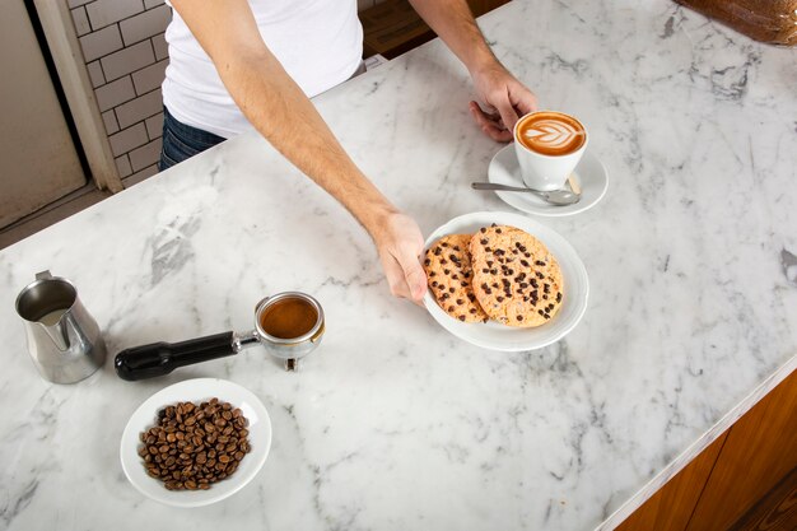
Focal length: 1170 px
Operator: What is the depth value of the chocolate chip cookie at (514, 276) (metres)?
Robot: About 1.259 m.
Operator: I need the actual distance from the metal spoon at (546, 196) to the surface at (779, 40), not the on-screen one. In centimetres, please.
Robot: Approximately 49.9 cm.
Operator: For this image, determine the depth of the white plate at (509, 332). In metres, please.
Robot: It's about 1.246 m away.
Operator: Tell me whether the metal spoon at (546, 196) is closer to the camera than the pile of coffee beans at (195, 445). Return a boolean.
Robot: false
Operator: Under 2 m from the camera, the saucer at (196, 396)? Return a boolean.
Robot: true
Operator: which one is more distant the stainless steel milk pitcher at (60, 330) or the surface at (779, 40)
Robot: The surface at (779, 40), I'd say.
